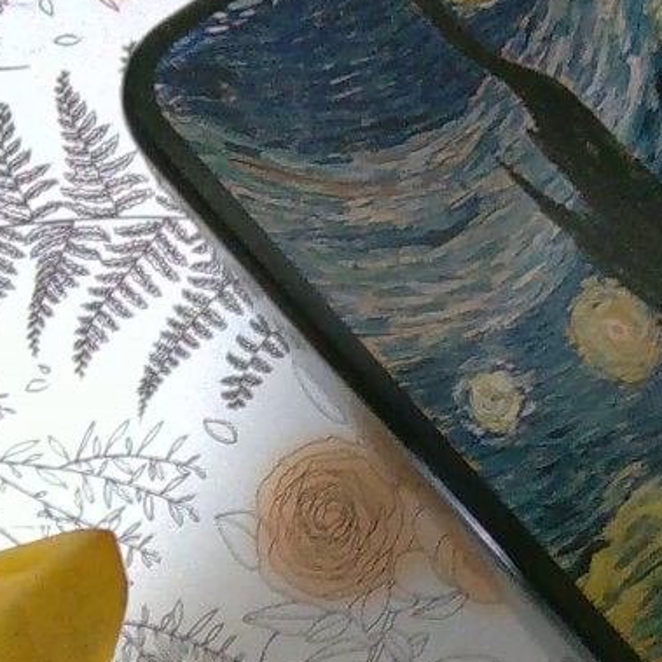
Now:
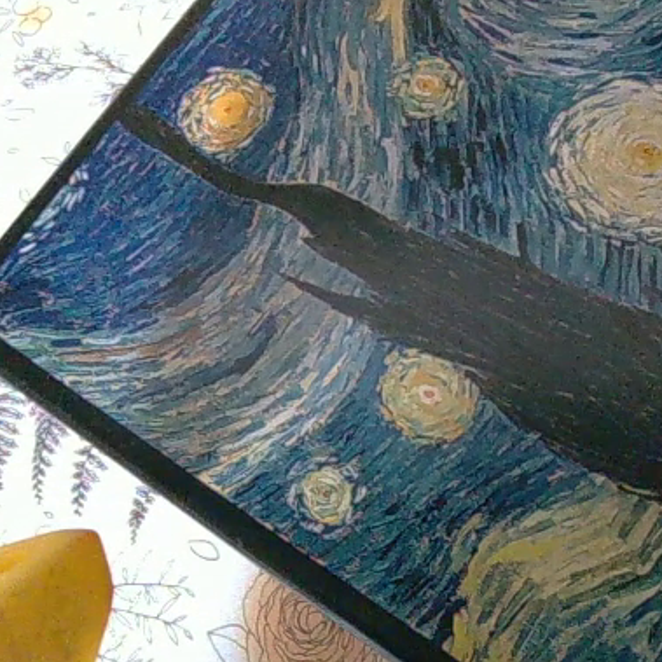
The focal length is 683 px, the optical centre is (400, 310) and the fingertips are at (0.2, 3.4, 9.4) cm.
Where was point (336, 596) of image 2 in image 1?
[480, 504]
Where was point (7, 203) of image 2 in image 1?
[26, 8]
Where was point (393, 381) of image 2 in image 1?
[586, 306]
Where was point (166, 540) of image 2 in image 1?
[181, 415]
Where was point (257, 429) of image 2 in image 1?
[436, 311]
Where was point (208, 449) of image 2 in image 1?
[380, 315]
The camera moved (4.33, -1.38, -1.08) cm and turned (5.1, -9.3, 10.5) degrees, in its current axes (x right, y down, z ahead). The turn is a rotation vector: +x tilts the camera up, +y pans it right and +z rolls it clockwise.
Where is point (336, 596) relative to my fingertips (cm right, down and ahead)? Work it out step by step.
In image 1: (480, 504)
Lens distortion: small
Corrected for the turn = (480, 504) rotated by (-5.1, 9.3, -10.5) degrees = (642, 550)
Shift in x = 642 − 336 = 306 px
Pixels from centre = 642 − 400 = 242 px
Depth = (focal length × move right − pixels from centre × move ahead) / shift = (683 × 4.33 − 242 × (-1.08)) / 306 = (2957.39 − (-261.36)) / 306 = 3218.75 / 306 = 10.5 cm
Right of the camera = (x − centre x) × depth / focal length = (336 − 400) × 10.5 / 683 = -1.0 cm
Down from the camera = (y − centre y) × depth / focal length = (596 − 310) × 10.5 / 683 = 4.4 cm
From the fingertips = (right, down, depth) − fingertips = (-1.0, 4.4, 10.5) − (0.2, 3.4, 9.4) = (-1.2, 1.0, 1.1) cm
Between the fingers? maybe
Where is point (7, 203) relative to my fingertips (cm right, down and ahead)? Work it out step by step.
In image 1: (26, 8)
Lens distortion: small
Corrected for the turn = (26, 8) rotated by (-5.1, 9.3, -10.5) degrees = (130, 152)
Shift in x = 130 − 7 = 123 px
Pixels from centre = 130 − 400 = -270 px
Depth = (focal length × move right − pixels from centre × move ahead) / shift = (683 × 4.33 − (-270) × (-1.08)) / 123 = (2957.39 − 291.6) / 123 = 2665.79 / 123 = 21.7 cm
Right of the camera = (x − centre x) × depth / focal length = (7 − 400) × 21.7 / 683 = -12.5 cm
Down from the camera = (y − centre y) × depth / focal length = (203 − 310) × 21.7 / 683 = -3.4 cm
From the fingertips = (right, down, depth) − fingertips = (-12.5, -3.4, 21.7) − (0.2, 3.4, 9.4) = (-12.7, -6.8, 12.3) cm
Between the fingers? no
